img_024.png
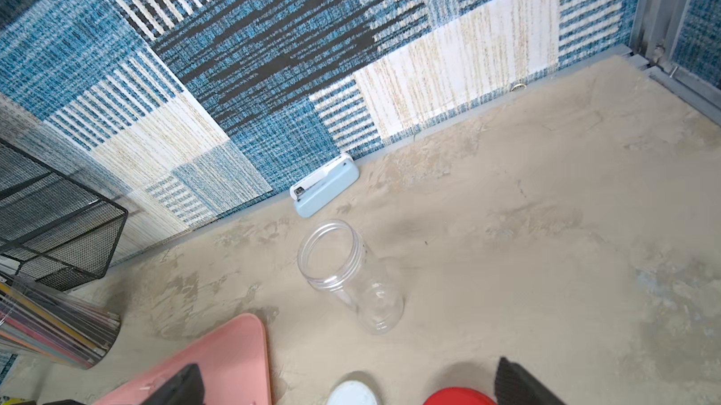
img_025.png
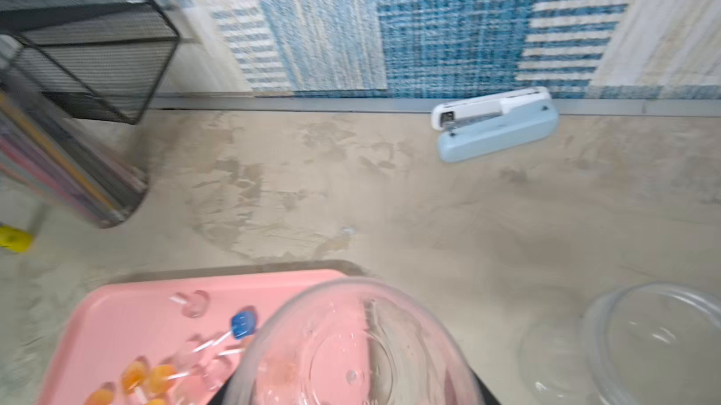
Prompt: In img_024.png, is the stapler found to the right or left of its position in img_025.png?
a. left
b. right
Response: a.

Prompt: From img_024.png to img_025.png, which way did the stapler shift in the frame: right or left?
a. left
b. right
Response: b.

